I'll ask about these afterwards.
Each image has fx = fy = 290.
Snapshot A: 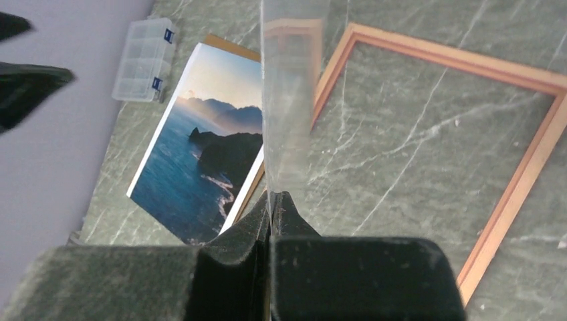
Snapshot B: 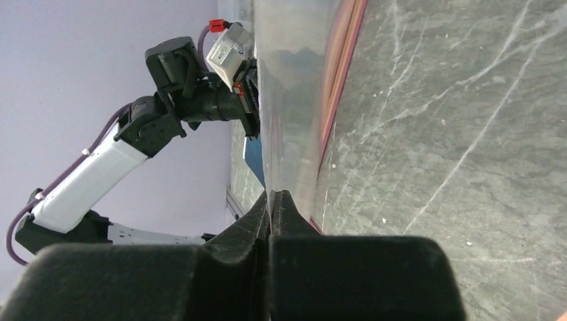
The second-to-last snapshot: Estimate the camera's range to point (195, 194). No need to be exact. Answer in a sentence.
That's 0.60 meters.
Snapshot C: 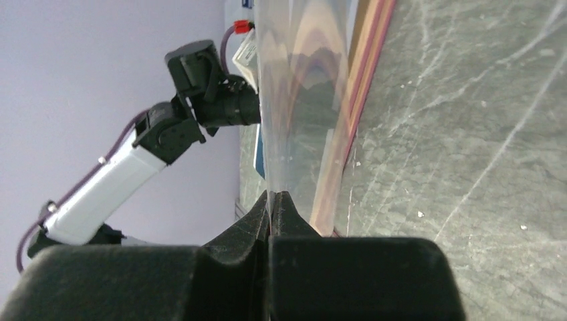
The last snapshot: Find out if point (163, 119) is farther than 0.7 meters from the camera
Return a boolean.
false
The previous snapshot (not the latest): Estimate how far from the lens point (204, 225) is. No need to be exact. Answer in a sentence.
Its depth is about 0.95 meters.
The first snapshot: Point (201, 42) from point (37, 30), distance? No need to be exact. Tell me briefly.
Roughly 0.32 meters in a straight line.
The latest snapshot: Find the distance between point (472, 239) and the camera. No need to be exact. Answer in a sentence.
I'd estimate 0.27 meters.
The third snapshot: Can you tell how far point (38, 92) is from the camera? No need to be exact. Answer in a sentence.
It's about 0.64 meters away.
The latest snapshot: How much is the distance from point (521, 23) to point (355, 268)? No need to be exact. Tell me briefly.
Best guess: 0.29 meters.
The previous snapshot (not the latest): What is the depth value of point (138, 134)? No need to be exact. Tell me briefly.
Looks like 0.41 meters.
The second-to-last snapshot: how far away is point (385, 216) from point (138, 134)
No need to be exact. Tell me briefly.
roughly 0.35 meters
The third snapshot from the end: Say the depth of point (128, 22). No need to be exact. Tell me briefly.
Looks like 0.75 meters.
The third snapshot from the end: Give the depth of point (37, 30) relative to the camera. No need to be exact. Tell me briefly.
Close to 0.59 meters.
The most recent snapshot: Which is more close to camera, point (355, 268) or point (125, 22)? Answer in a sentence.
The nearer one is point (355, 268).
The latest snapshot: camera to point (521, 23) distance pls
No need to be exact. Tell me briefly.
Roughly 0.23 meters from the viewpoint.
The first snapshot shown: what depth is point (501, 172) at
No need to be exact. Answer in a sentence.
I'd say 0.39 meters.
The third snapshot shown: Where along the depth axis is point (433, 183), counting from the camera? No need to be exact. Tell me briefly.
Approximately 0.31 meters.
